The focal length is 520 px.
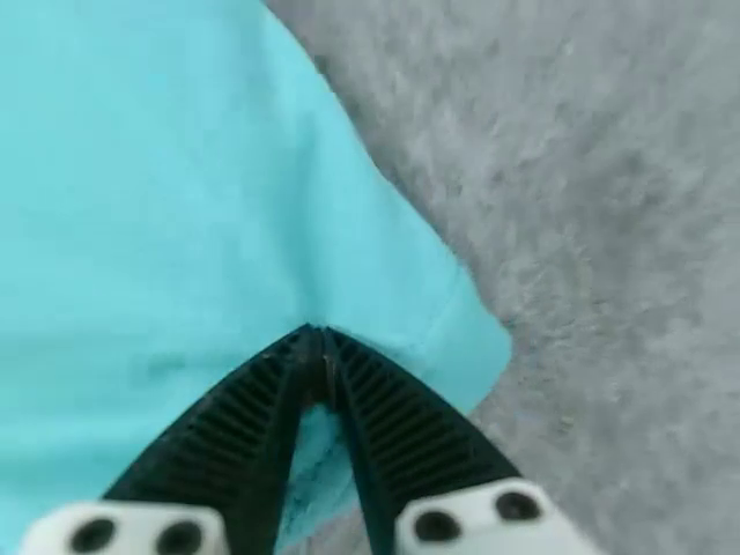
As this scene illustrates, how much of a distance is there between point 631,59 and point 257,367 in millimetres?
113

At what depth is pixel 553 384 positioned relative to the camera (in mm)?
147

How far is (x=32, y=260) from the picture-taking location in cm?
11.3

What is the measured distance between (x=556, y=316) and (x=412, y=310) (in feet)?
0.138

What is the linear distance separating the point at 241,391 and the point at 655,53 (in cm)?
12.4

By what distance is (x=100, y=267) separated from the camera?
0.117m

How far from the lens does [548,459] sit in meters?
0.154

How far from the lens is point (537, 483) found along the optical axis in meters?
0.155

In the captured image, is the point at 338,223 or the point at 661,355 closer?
the point at 338,223

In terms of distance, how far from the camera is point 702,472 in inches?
6.51

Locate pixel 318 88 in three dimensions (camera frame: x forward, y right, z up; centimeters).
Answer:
(11.2, -1.0, 3.9)

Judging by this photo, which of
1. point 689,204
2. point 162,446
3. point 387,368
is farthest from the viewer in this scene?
point 689,204

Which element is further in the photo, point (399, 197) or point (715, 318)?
point (715, 318)

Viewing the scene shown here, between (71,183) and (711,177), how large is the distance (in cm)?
15.6

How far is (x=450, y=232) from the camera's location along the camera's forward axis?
0.129 metres

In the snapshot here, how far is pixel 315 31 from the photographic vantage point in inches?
4.46

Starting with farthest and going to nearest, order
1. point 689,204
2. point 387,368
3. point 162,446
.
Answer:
point 689,204 → point 387,368 → point 162,446

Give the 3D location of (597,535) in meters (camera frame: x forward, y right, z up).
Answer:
(0.164, 0.073, -0.082)

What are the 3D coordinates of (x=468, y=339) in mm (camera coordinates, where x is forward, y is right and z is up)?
(134, 27, -17)

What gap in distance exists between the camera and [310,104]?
11.3 cm

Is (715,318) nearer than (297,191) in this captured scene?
No

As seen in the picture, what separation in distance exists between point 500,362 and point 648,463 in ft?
0.210

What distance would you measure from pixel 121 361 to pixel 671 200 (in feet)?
0.469
